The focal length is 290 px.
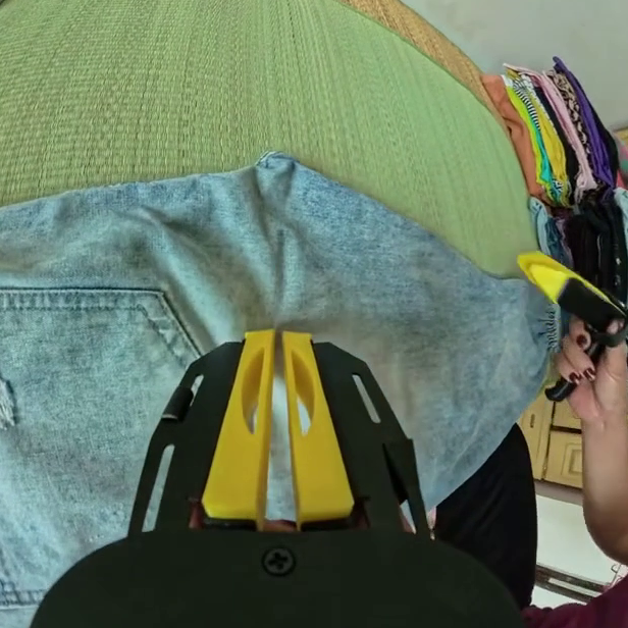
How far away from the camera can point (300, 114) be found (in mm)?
355

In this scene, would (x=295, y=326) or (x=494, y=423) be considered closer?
(x=295, y=326)

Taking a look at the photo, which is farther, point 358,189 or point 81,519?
point 358,189

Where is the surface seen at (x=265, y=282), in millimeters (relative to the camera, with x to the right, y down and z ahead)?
(-45, -30, 266)

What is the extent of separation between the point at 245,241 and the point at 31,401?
0.768 ft

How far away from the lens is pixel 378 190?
1.376 ft

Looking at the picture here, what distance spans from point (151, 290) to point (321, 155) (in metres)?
0.29

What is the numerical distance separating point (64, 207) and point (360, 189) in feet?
1.19

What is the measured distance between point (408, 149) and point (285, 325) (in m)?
0.43

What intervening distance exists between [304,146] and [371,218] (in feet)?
0.43

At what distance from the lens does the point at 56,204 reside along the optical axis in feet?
0.54

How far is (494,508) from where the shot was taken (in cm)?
51.7

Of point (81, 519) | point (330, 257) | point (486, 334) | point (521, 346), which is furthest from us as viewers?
point (521, 346)

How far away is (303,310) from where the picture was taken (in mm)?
287

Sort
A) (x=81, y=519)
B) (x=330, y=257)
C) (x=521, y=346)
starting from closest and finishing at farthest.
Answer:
(x=81, y=519) → (x=330, y=257) → (x=521, y=346)

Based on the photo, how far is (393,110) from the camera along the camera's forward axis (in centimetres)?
47.3

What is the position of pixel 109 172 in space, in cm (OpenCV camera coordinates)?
(-19.6, -14.7, 22.1)

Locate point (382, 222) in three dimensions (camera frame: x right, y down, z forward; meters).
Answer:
(0.090, -0.118, 0.362)

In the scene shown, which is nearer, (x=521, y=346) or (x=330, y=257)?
(x=330, y=257)

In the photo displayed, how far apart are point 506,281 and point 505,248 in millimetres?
136

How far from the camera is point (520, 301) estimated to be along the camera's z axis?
66.7 cm

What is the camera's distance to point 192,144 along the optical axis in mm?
270

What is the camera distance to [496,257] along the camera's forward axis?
0.65 m
